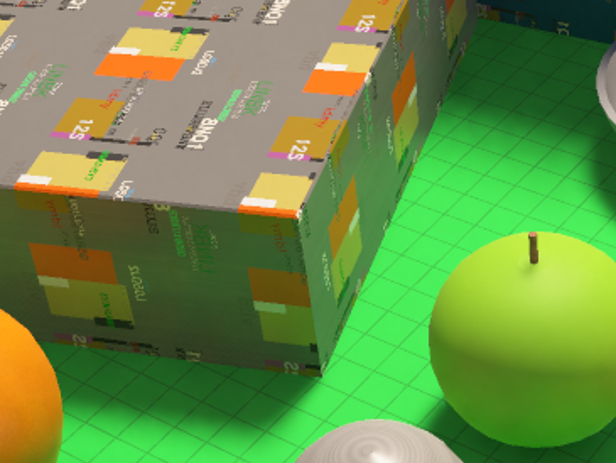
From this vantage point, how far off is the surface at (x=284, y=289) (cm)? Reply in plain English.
Approximately 54.5 cm.
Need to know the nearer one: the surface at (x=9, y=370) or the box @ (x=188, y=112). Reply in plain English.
The surface at (x=9, y=370), I think.
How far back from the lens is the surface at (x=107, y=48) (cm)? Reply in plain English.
Depth: 61.2 cm.
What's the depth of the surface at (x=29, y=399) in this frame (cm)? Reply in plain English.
It's about 49.7 cm away.
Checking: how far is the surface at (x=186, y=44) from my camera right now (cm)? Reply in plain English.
Maybe 60.8 cm.
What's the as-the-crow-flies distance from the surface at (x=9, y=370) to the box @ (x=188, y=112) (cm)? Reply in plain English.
I'd say 12.1 cm.
